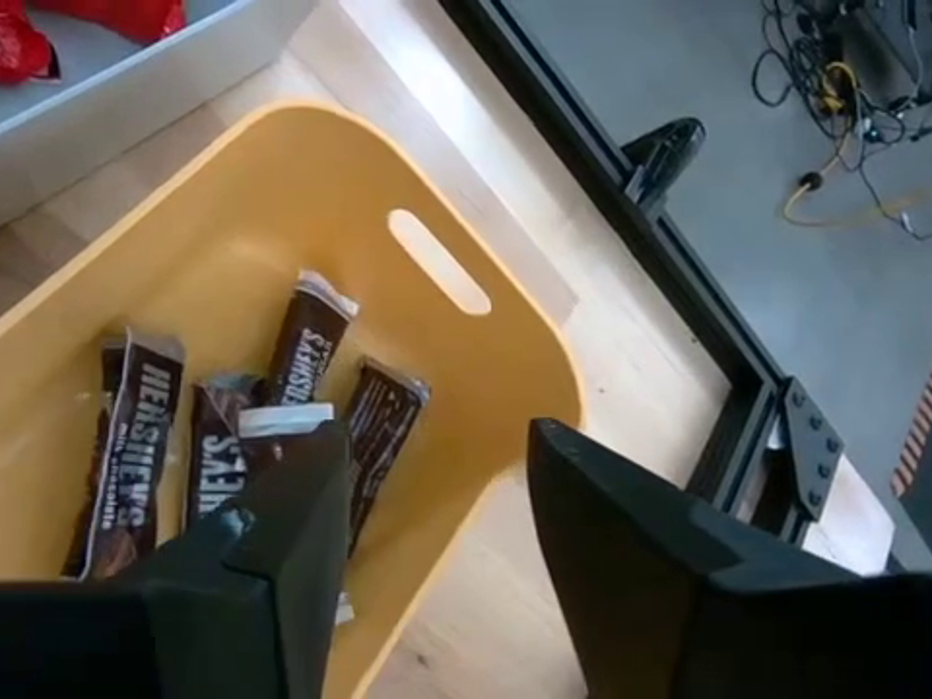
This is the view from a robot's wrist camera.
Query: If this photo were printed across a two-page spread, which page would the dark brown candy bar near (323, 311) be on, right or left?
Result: left
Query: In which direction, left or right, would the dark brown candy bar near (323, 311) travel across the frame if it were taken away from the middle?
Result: left
